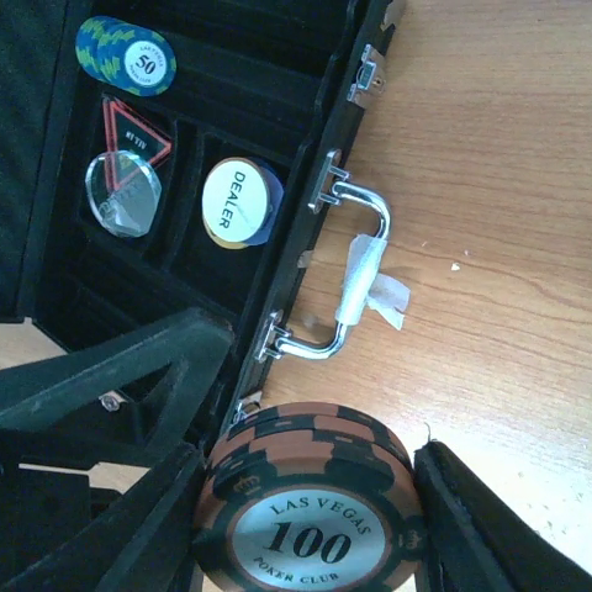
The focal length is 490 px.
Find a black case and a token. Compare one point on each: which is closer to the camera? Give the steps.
Black case: pixel (10, 246), depth ≈ 36.1 cm
Token: pixel (317, 511), depth ≈ 7.6 cm
Depths: 7.6 < 36.1
Closer to the camera: token
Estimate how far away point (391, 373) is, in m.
0.277
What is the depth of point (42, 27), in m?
0.318
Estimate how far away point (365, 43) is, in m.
0.231
